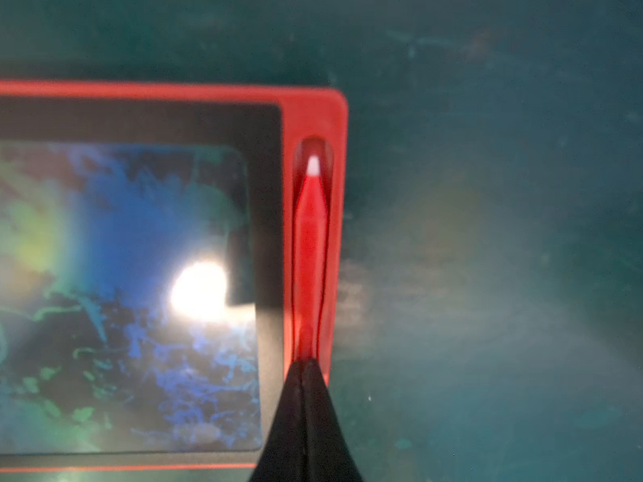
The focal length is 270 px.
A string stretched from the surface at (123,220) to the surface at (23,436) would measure 104 mm.
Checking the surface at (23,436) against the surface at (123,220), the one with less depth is the surface at (123,220).
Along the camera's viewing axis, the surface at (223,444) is 112 mm out.
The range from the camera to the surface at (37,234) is 68 mm.
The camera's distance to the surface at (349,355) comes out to 101 mm.
